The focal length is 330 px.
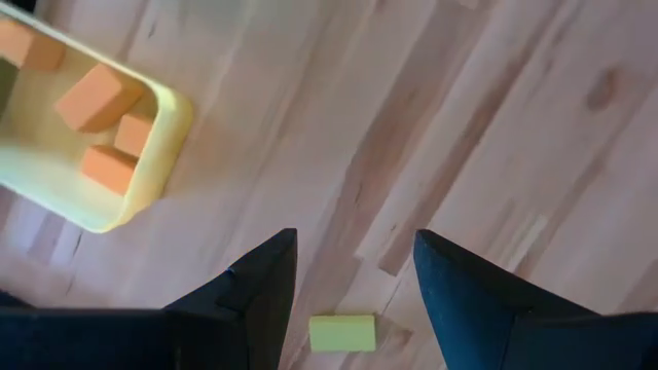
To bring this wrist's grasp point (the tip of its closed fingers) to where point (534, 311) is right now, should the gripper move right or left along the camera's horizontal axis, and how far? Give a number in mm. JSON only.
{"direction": "right", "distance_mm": 26}

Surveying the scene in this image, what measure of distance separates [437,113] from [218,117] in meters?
0.192

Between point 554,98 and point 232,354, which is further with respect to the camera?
point 554,98

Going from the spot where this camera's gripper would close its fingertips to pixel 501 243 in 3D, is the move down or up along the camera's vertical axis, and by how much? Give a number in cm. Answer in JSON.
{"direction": "down", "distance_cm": 3.0}

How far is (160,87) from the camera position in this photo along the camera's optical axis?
24.1 cm

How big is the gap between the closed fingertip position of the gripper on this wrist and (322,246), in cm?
20.4

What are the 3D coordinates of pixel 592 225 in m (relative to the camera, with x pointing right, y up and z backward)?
(0.226, -0.032, -0.285)

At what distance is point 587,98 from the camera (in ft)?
0.882

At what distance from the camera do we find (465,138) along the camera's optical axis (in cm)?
28.3

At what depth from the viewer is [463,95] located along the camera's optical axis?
0.277m

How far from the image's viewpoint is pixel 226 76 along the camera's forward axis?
0.960 ft

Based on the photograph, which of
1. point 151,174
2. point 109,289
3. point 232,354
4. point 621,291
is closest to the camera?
point 232,354

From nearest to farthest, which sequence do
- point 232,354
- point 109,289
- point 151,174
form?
point 232,354
point 151,174
point 109,289

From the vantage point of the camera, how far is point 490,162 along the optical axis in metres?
0.284

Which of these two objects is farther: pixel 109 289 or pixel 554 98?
pixel 109 289

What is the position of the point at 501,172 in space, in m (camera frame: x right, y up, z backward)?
(0.146, 0.014, -0.284)

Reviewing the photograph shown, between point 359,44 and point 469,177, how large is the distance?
5.78 inches

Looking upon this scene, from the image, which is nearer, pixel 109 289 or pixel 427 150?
pixel 427 150

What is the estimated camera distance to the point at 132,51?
0.972 ft

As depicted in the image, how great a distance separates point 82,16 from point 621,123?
47.2 cm

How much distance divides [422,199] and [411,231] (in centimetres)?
3.0

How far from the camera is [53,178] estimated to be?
302 millimetres

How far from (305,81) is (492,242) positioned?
21.7 centimetres

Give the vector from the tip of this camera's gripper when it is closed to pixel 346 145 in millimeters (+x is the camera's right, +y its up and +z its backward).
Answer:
(4, 56, -183)

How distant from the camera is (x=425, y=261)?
9.7cm

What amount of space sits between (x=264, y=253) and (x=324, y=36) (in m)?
0.243

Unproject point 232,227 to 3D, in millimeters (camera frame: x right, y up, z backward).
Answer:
(-93, -37, -315)
